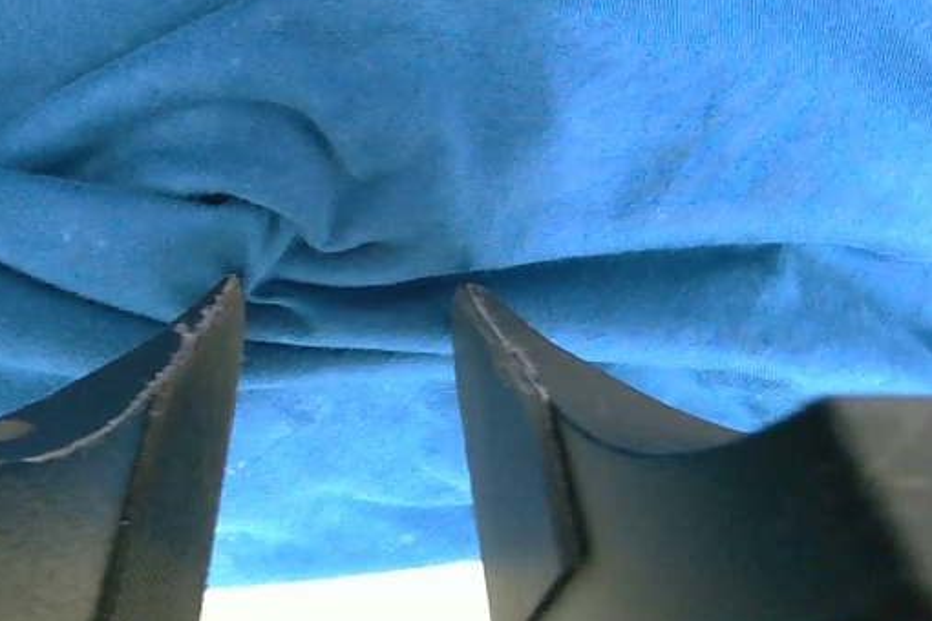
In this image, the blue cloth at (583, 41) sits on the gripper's right.
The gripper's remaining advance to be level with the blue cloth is one inch.
